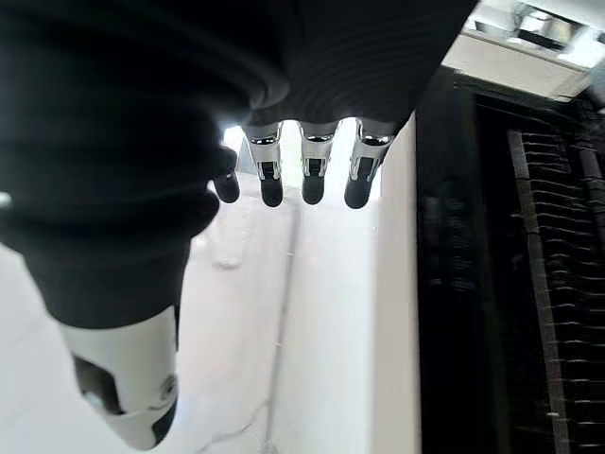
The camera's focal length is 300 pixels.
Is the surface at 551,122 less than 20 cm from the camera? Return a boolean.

False

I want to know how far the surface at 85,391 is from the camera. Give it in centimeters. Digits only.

6.9

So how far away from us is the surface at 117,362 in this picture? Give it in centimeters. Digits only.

6.7

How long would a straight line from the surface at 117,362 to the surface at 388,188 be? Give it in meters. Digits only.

0.240

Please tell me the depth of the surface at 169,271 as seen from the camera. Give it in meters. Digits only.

0.063

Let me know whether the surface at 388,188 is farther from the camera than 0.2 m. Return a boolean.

True

